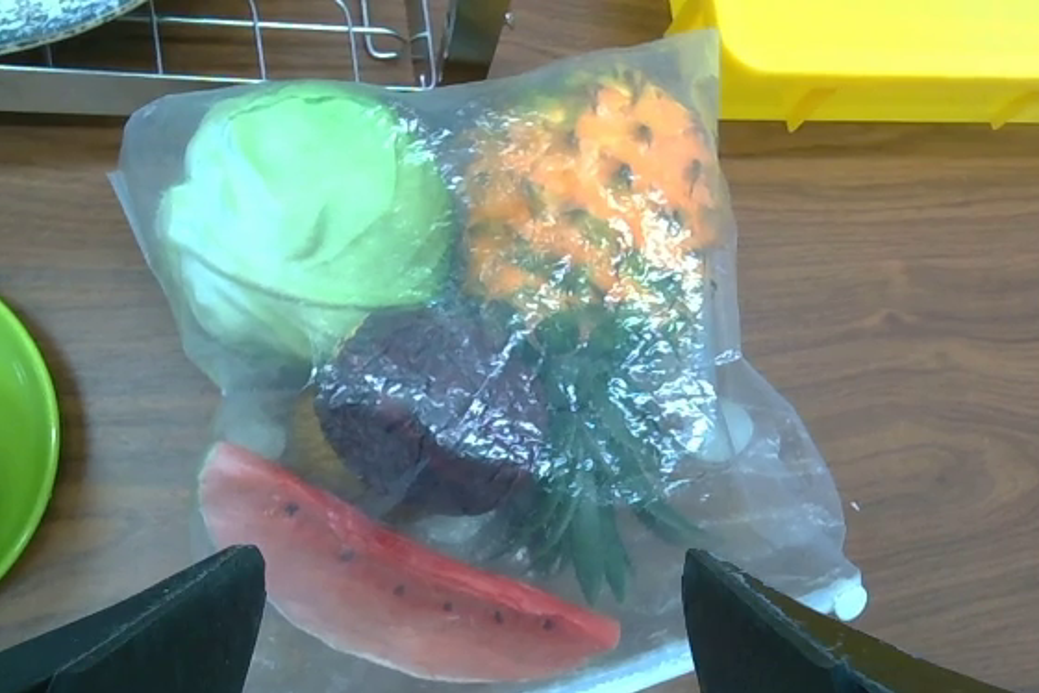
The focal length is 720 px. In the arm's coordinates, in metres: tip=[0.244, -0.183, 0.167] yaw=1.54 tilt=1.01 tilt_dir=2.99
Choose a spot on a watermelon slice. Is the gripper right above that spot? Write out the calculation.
Watermelon slice: at (386, 601)
Where the gripper would land: (428, 568)
Gap right in the picture ≈ -0.013 m
Gap up in the picture ≈ -0.011 m
Picture right, in the arm's axes = (cos(yaw), sin(yaw)) = (cos(1.54), sin(1.54)) = (0.031, 1.000)
Picture up, in the arm's axes = (-sin(yaw), cos(yaw)) = (-1.000, 0.031)
Move = gap right × picture right + gap up × picture up = -0.013 × (0.031, 1.000) + (-0.011) × (-1.000, 0.031) = (0.011, -0.013) m
Goal = tip + move = (0.244, -0.183) + (0.011, -0.013) = (0.255, -0.196) m
Length of the move = √(0.011² + (-0.013)²) = 0.017 m
Lined up (within 0.02 m)? 0.017 < 0.02, so yes
